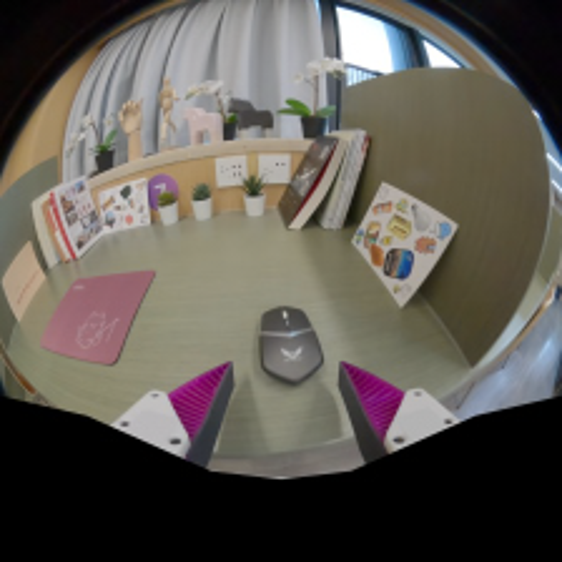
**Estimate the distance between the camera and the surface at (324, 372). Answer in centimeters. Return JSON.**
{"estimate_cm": 21.6}

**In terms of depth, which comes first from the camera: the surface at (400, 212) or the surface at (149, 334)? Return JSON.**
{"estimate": "surface at (149, 334)"}

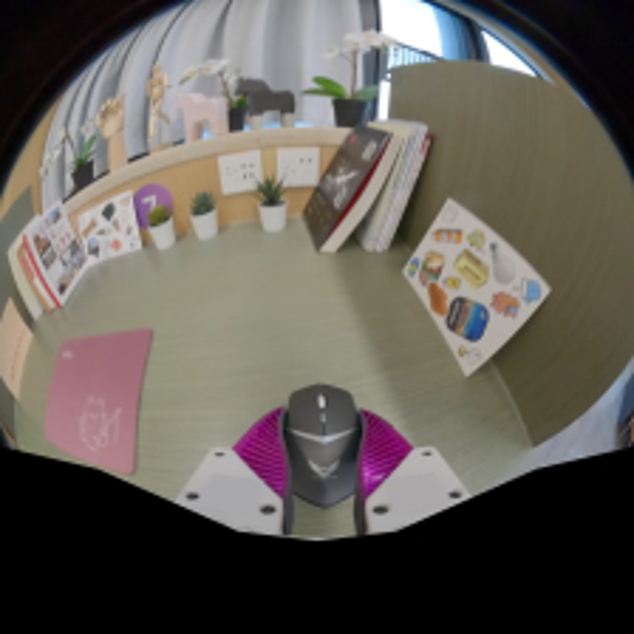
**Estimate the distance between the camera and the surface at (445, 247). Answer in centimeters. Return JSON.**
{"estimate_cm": 31.2}

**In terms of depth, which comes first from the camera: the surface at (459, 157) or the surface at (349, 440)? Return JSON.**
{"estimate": "surface at (349, 440)"}

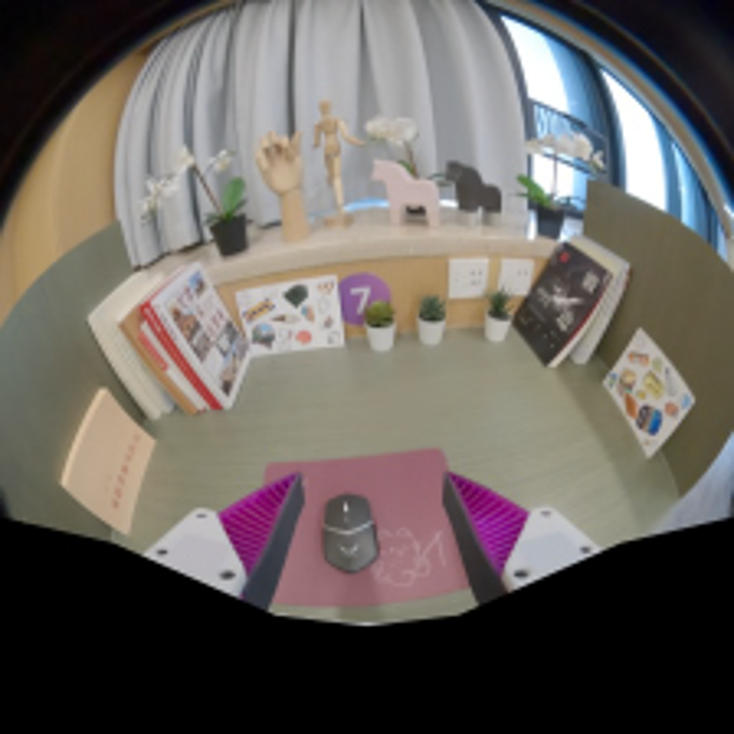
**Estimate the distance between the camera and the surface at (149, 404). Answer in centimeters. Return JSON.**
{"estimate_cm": 45.3}

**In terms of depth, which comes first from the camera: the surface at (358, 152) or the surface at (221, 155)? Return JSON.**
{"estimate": "surface at (221, 155)"}

